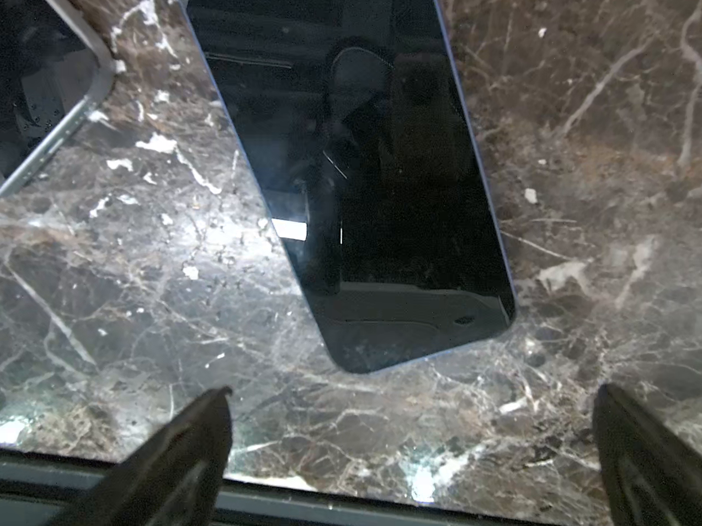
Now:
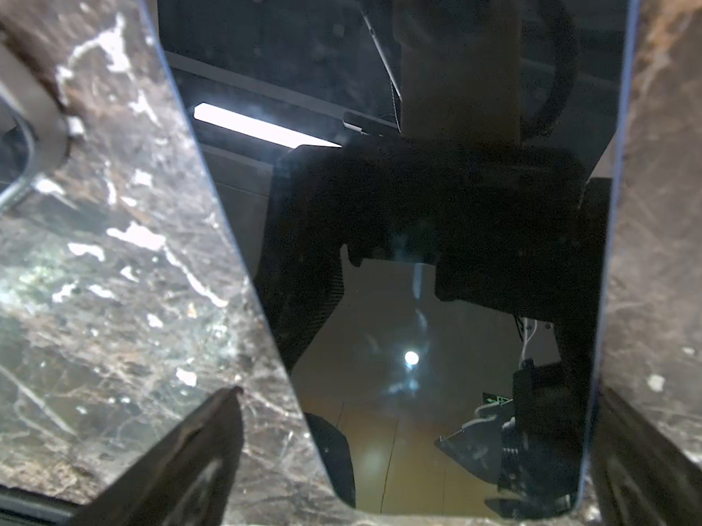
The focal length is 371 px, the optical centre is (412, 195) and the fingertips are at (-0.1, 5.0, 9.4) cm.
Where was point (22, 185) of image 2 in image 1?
[84, 104]
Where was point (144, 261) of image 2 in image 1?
[161, 164]
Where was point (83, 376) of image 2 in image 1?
[107, 291]
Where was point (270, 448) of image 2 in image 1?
[261, 336]
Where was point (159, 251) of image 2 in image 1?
[172, 153]
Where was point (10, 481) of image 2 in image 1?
[27, 443]
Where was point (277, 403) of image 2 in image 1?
[263, 282]
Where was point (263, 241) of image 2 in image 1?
[244, 129]
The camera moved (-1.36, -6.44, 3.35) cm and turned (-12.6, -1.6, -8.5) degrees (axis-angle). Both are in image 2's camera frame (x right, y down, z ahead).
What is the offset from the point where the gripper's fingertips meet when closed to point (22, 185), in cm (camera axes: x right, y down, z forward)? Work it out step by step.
In image 1: (84, 104)
Lens distortion: small
Without the rotation = (84, 104) rotated by (12.6, 1.6, 8.5) degrees = (95, -38)
Disparity in y = -38 − 185 = -223 px
Pixels from centre = -38 − 195 = -233 px
Depth = (focal length × move down − pixels from centre × move ahead) / disparity = (371 × (-6.44) − (-233) × 3.35) / (-223) = (-2389.24 − (-780.55)) / (-223) = -1608.69 / (-223) = 7.2 cm
Right of the camera = (x − centre x) × depth / focal length = (22 − 412) × 7.2 / 371 = -7.6 cm
Down from the camera = (y − centre y) × depth / focal length = (185 − 195) × 7.2 / 371 = -0.2 cm
Offset = (right, down, depth) − fingertips = (-7.6, -0.2, 7.2) − (-0.1, 5.0, 9.4) = (-7.5, -5.2, -2.2) cm
Would the fingertips close on that exact spot? no
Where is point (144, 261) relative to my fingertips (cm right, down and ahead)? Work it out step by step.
In image 1: (161, 164)
Lens distortion: small
Without the rotation = (161, 164) rotated by (12.6, 1.6, 8.5) degrees = (176, 42)
Disparity in y = 42 − 261 = -219 px
Pixels from centre = 42 − 195 = -153 px
Depth = (focal length × move down − pixels from centre × move ahead) / disparity = (371 × (-6.44) − (-153) × 3.35) / (-219) = (-2389.24 − (-512.55)) / (-219) = -1876.69 / (-219) = 8.6 cm
Right of the camera = (x − centre x) × depth / focal length = (144 − 412) × 8.6 / 371 = -6.2 cm
Down from the camera = (y − centre y) × depth / focal length = (261 − 195) × 8.6 / 371 = 1.5 cm
Offset = (right, down, depth) − fingertips = (-6.2, 1.5, 8.6) − (-0.1, 5.0, 9.4) = (-6.1, -3.5, -0.8) cm
Would the fingertips close on that exact spot? no
